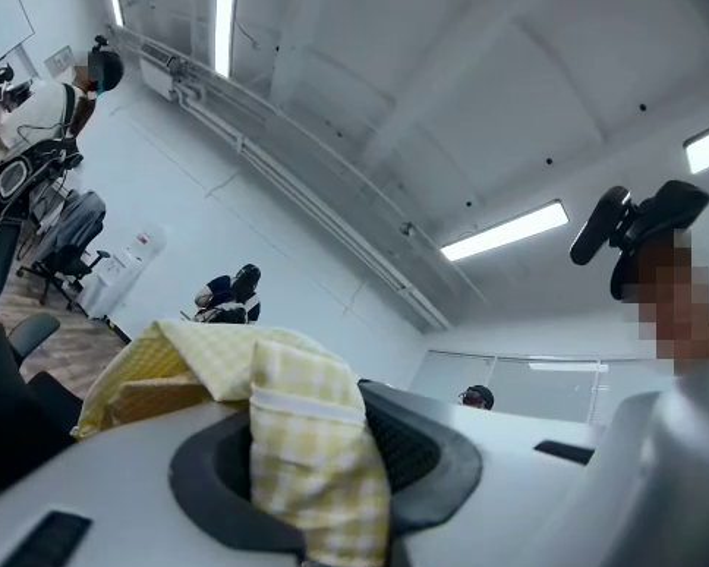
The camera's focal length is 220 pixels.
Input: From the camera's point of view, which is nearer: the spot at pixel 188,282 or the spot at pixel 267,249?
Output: the spot at pixel 188,282
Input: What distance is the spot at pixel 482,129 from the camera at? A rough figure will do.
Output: roughly 1.9 m
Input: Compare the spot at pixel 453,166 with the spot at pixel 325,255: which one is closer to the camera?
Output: the spot at pixel 453,166
